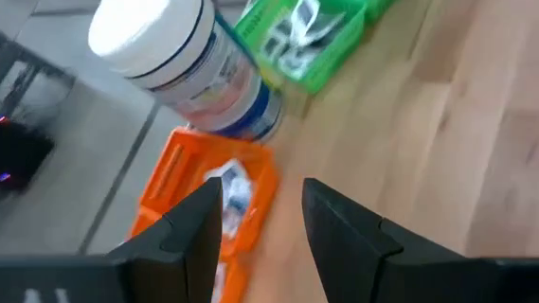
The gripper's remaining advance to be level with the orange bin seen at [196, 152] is 29.0cm.
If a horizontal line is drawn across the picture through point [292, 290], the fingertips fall above it.
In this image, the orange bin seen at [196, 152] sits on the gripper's left.
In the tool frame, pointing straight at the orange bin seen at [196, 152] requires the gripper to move down.
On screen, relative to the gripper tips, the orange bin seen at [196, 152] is higher.
